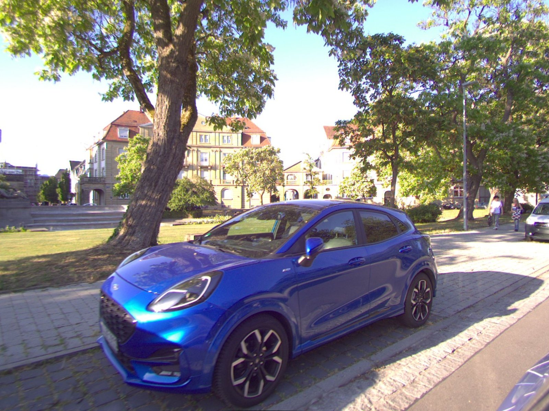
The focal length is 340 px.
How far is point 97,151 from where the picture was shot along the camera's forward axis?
73.0 metres

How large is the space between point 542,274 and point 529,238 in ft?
26.2

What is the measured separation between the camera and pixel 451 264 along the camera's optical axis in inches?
319

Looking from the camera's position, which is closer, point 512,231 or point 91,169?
point 512,231

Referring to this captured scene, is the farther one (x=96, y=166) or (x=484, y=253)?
(x=96, y=166)

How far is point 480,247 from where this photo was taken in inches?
427

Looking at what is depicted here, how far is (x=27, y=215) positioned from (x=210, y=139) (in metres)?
45.4

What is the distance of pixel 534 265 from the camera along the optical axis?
8493 mm

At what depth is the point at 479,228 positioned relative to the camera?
1732 centimetres

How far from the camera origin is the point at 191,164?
76690mm

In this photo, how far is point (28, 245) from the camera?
1742cm

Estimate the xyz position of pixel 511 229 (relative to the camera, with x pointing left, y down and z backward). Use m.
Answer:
(-11.26, 1.12, -16.61)

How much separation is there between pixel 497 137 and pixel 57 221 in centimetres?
4258

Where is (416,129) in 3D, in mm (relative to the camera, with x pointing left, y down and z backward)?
(-6603, -3439, -16087)

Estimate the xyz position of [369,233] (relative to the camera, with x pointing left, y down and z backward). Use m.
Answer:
(-1.03, 0.29, -3.74)

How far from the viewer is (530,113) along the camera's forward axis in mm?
26078

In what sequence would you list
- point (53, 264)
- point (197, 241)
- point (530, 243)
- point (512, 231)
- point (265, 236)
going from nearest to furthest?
point (197, 241)
point (265, 236)
point (53, 264)
point (530, 243)
point (512, 231)

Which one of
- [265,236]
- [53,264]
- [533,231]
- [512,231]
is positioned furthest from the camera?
[512,231]

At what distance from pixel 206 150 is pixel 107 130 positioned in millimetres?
20872

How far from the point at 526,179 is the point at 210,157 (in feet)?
198

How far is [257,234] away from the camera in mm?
4346

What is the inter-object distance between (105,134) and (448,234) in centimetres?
7129

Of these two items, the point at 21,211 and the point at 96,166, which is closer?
the point at 21,211
